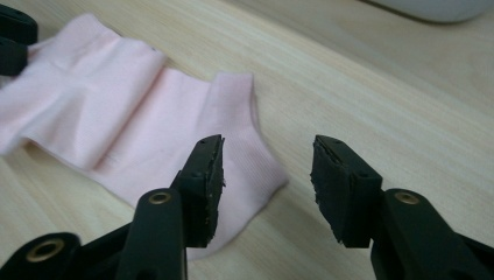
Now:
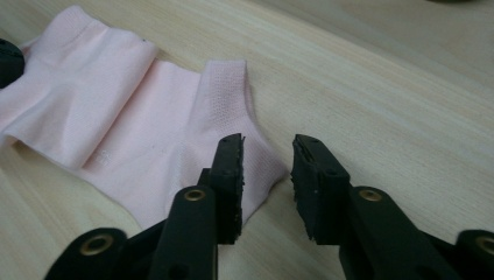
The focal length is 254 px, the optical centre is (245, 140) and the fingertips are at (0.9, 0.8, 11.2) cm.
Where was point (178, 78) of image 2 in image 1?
[185, 86]
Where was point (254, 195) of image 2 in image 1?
[254, 200]
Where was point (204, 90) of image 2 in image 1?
[212, 100]
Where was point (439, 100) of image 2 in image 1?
[423, 114]
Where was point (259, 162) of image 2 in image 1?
[260, 168]
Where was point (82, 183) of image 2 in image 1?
[91, 183]
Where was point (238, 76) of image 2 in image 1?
[245, 89]
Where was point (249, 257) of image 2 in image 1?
[254, 258]
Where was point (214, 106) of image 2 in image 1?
[222, 116]
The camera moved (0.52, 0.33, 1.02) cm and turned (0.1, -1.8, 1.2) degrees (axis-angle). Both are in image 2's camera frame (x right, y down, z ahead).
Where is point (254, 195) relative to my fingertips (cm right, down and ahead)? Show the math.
Same point in image 1: (254, 200)
Lens distortion: small
Corrected for the turn = (254, 200) rotated by (-0.1, 1.8, -1.2) degrees = (263, 200)
Parallax in x = 263 − 254 = 9 px, too small to triangulate
Depth ≈ 11.8 cm
Right of the camera = (x − centre x) × depth ÷ focal length = (254 − 245) × 11.8 ÷ 254 = 0.4 cm
Down from the camera = (y − centre y) × depth ÷ focal length = (195 − 140) × 11.8 ÷ 254 = 2.6 cm
From the fingertips = (right, down, depth) − fingertips = (0.4, 2.6, 11.8) − (0.9, 0.8, 11.2) = (-0.5, 1.8, 0.6) cm
Is that point where the fingertips would close? no
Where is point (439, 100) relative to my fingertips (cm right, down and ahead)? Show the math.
Same point in image 1: (423, 114)
Lens distortion: small
Corrected for the turn = (423, 114) rotated by (-0.1, 1.8, -1.2) degrees = (435, 110)
Parallax in y = 110 − 100 = 10 px
Pixels from centre = 110 − 140 = -30 px
Depth = (focal length × move down − pixels from centre × move ahead) ÷ parallax = (254 × 0.33 − (-30) × 1.02) ÷ 10 = (83.82 − (-30.6)) ÷ 10 = 114.42 ÷ 10 = 11.4 cm
Right of the camera = (x − centre x) × depth ÷ focal length = (439 − 245) × 11.4 ÷ 254 = 8.7 cm
Down from the camera = (y − centre y) × depth ÷ focal length = (100 − 140) × 11.4 ÷ 254 = -1.8 cm
From the fingertips = (right, down, depth) − fingertips = (8.7, -1.8, 11.4) − (0.9, 0.8, 11.2) = (7.8, -2.6, 0.2) cm
Is that point where the fingertips would close? no
